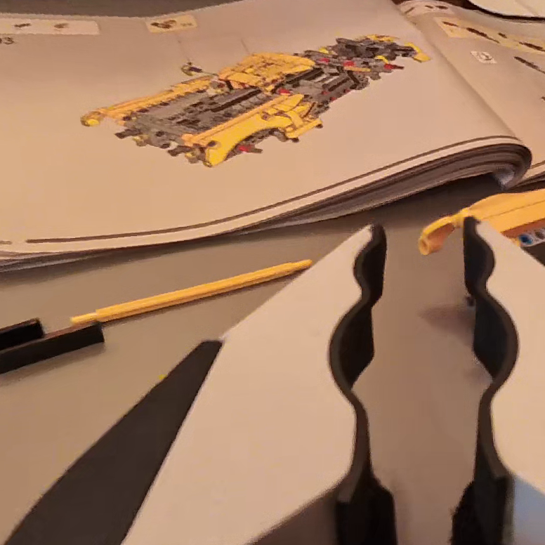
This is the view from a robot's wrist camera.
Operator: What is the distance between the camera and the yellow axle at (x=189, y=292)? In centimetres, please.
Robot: About 23 centimetres.
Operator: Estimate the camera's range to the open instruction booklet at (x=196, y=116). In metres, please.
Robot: Its depth is about 0.30 metres.
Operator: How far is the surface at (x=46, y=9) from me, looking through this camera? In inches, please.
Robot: I'd say 15 inches.
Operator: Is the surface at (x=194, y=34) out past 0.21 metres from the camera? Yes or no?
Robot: Yes
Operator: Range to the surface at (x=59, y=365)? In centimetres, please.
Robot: About 21 centimetres.
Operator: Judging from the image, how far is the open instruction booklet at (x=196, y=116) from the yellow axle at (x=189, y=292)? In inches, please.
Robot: Around 5 inches.
